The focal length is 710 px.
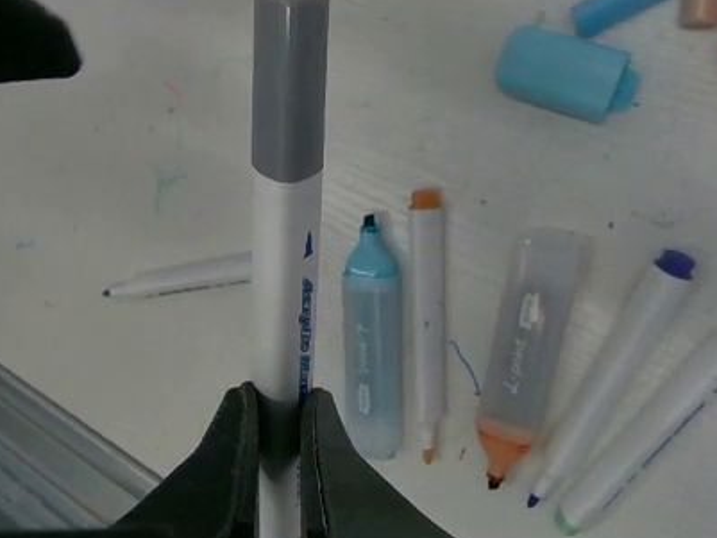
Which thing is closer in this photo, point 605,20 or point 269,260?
point 269,260

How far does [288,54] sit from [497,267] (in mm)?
186

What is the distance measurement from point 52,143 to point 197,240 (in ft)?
0.350

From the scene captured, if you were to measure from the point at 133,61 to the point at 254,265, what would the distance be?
0.810 feet

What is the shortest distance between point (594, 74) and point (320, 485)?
19.1 centimetres

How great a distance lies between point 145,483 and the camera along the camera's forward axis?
1.228 ft

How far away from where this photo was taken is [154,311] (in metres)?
0.354

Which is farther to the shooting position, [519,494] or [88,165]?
[88,165]

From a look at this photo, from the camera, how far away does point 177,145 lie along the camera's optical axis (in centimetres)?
32.9

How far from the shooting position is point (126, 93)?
1.104ft

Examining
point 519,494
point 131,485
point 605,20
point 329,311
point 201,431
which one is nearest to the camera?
point 605,20

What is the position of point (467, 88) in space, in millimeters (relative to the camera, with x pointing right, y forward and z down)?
(41, 269, -68)

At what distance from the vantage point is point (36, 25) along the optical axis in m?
0.144

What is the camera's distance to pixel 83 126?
35.2cm

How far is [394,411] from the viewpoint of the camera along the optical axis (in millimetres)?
296

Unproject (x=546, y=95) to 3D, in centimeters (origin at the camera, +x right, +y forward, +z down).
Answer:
(6.3, 24.2, -5.9)

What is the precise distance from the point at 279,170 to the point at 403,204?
177 millimetres

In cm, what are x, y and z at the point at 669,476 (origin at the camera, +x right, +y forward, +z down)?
(11.1, 26.6, 7.4)

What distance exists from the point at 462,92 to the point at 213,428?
0.650 feet

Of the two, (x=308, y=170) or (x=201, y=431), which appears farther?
(x=201, y=431)

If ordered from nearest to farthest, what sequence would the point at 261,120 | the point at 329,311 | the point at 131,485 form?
1. the point at 261,120
2. the point at 329,311
3. the point at 131,485

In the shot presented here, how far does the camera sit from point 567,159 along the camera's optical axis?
0.259 metres

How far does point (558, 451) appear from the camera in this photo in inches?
10.57
